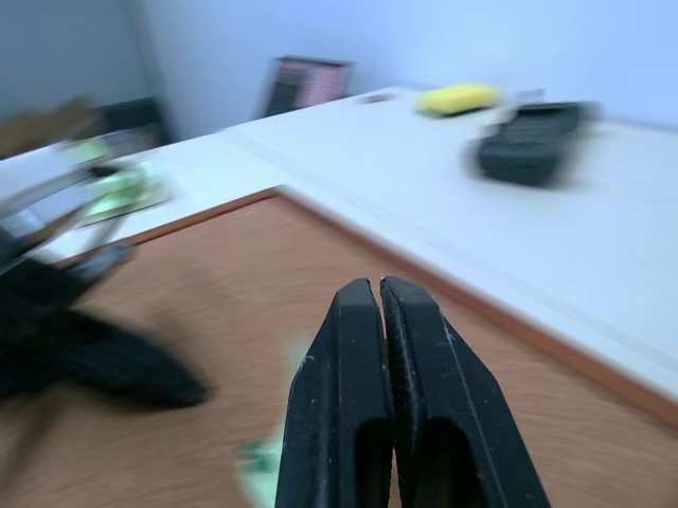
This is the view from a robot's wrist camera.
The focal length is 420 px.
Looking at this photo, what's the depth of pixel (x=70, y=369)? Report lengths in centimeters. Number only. 18.9
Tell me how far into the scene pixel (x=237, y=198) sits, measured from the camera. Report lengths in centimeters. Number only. 43.6
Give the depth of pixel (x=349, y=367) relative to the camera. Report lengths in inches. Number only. 2.5
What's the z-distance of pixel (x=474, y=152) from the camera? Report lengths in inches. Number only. 16.4
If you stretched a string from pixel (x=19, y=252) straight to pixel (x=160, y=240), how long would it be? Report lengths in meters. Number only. 0.176
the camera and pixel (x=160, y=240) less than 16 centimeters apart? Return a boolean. false
